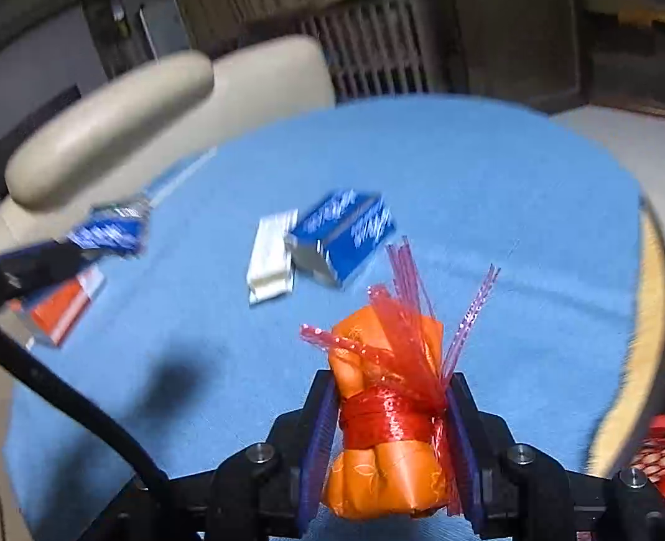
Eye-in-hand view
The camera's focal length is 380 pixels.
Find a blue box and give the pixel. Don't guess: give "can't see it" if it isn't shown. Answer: <345, 230>
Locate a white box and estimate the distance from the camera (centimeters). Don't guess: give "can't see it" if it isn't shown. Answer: <270, 254>, 37.0 cm
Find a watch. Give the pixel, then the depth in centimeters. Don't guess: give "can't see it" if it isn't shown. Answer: can't see it
